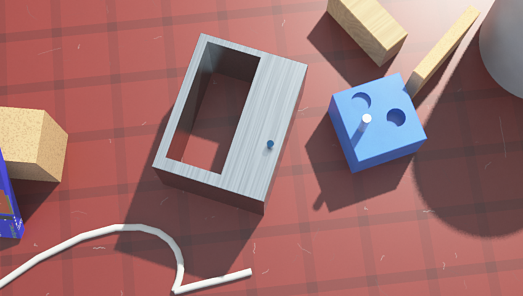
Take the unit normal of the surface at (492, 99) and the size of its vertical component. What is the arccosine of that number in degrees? 0
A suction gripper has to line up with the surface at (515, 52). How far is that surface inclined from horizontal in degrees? 89
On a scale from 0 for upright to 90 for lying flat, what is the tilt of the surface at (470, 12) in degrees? 89
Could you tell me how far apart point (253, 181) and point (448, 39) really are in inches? 8
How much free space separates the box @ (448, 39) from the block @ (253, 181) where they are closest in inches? 3
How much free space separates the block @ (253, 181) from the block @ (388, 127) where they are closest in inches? 1
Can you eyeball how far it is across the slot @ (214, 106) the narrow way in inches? 2
